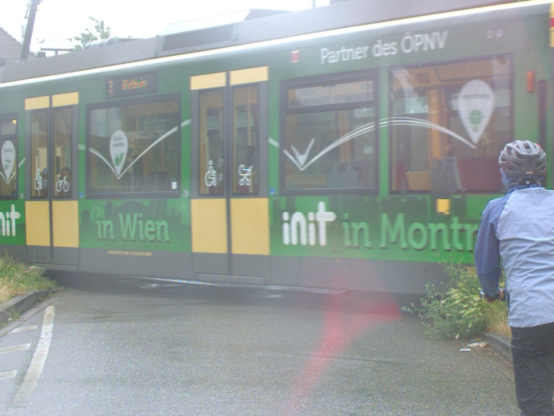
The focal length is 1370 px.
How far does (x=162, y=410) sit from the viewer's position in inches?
347

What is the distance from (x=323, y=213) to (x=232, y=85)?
2.22 m

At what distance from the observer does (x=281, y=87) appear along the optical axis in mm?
15141

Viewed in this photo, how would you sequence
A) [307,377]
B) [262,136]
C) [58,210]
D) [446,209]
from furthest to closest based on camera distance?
[58,210] → [262,136] → [446,209] → [307,377]

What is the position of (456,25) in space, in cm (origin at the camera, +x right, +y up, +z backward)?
(169, 170, -1290)

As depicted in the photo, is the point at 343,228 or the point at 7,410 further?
the point at 343,228

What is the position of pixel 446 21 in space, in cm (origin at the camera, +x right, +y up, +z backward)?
(163, 177, -1317)

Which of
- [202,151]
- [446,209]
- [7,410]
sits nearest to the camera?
[7,410]

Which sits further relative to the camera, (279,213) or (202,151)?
(202,151)

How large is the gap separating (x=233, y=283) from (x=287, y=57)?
270 centimetres

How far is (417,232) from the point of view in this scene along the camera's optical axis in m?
13.4

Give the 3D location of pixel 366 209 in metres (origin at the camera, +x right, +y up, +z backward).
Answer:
(0.92, -0.01, -14.02)

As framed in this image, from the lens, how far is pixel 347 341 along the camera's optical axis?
39.9ft

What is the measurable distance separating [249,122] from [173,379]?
7.28m

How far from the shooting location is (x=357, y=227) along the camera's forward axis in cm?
1414

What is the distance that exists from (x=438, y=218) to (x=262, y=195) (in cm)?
285

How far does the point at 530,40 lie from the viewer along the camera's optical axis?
12.3m

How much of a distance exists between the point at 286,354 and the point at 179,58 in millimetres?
6649

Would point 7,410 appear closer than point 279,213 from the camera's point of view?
Yes

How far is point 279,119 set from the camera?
15187mm

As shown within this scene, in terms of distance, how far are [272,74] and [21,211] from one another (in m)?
6.44

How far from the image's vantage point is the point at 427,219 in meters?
13.3

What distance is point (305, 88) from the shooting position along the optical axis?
1490 centimetres
